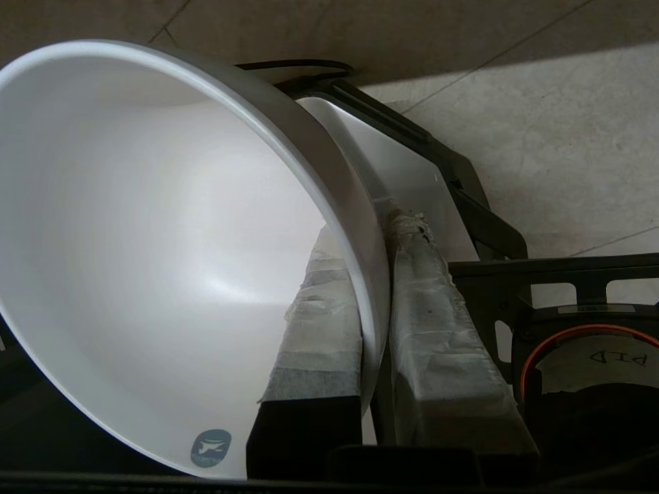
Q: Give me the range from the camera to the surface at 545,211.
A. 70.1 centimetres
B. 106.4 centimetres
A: A
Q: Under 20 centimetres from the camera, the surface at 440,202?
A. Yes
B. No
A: B
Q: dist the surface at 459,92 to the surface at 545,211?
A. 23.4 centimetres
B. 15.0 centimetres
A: A
